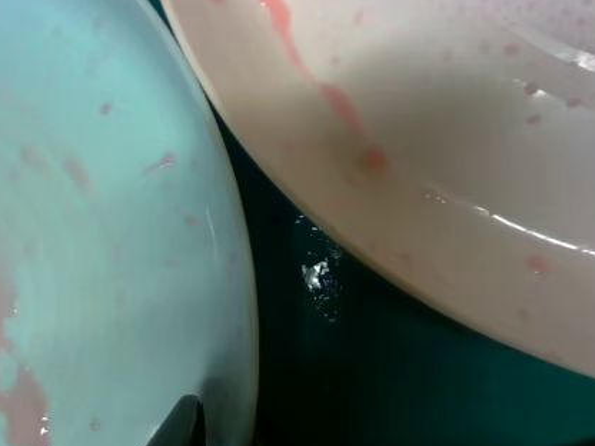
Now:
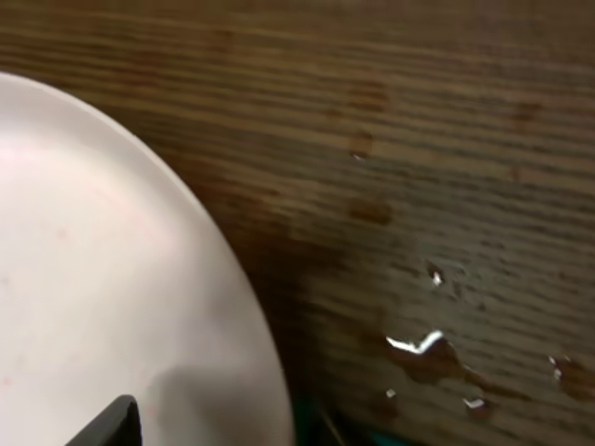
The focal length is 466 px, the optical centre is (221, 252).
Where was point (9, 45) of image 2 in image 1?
out of view
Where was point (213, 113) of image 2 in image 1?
out of view
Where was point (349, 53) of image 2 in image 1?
out of view
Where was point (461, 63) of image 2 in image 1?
out of view
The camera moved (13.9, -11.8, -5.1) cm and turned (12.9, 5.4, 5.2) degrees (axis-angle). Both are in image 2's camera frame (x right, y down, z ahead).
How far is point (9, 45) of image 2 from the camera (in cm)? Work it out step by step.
Match in image 1: out of view, so can't triangulate
Estimated depth ≈ 16.4 cm
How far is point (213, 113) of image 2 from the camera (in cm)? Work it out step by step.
Match in image 1: out of view, so can't triangulate
Estimated depth ≈ 14.2 cm
